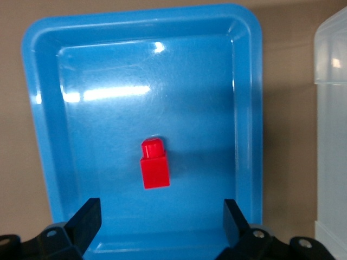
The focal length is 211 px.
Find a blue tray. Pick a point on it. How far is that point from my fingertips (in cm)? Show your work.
Where the fingertips would meet: pixel (161, 211), depth ≈ 16.4 cm
Blue tray: pixel (135, 70), depth ≈ 25.9 cm
Ahead = object depth − fingertip depth = 25.9 − 16.4 = 9.5 cm
Right of the fingertips ≈ -3.8 cm
Down from the fingertips ≈ -13.8 cm
Distance = √(ahead² + right² + down²) = √(9.5² + (-3.8)² + (-13.8)²) = 17.2 cm
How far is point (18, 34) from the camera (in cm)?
25.2
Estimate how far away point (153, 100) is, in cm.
26.6
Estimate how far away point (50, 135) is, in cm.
24.8
